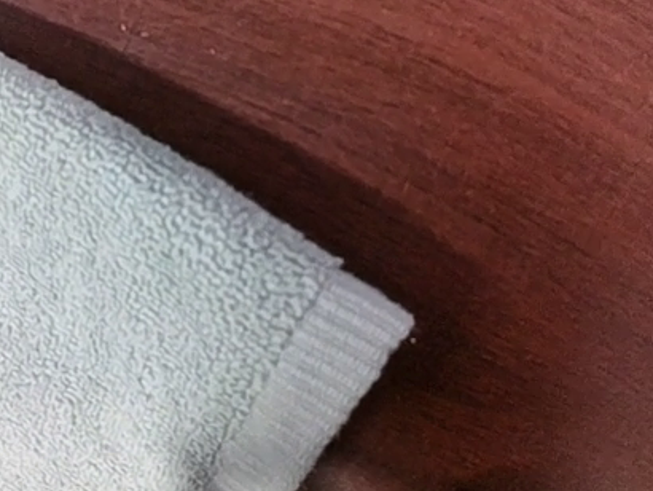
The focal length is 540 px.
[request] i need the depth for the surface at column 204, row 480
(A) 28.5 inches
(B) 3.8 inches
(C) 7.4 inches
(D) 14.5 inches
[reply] (B)
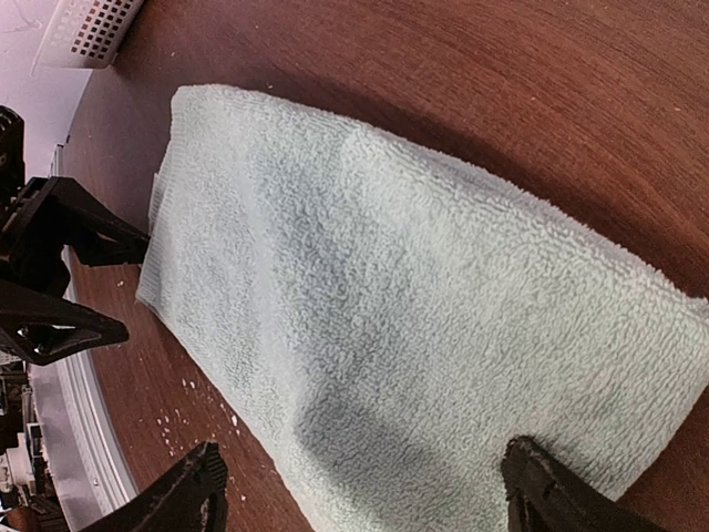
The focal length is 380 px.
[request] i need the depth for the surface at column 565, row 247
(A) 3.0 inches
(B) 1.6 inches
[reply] (A)
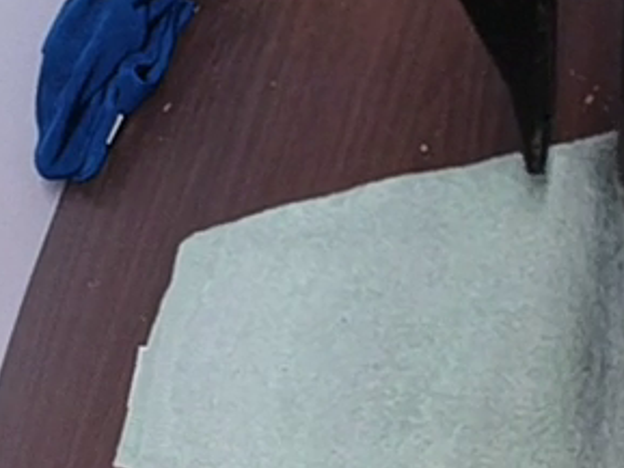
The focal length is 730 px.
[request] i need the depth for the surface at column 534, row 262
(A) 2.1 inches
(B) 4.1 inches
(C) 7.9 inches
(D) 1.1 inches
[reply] (C)
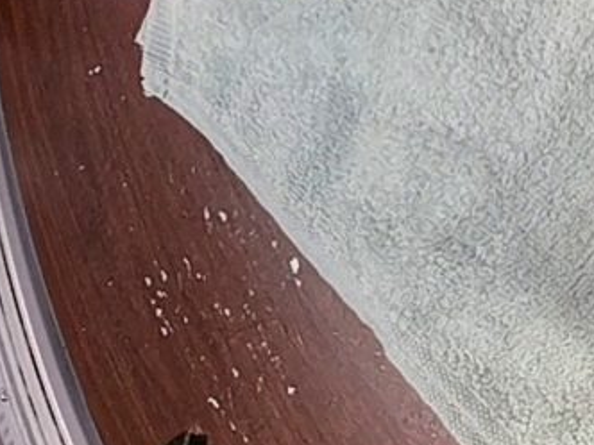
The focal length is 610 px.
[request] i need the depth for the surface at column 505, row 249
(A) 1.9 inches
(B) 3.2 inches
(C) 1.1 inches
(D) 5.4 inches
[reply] (D)
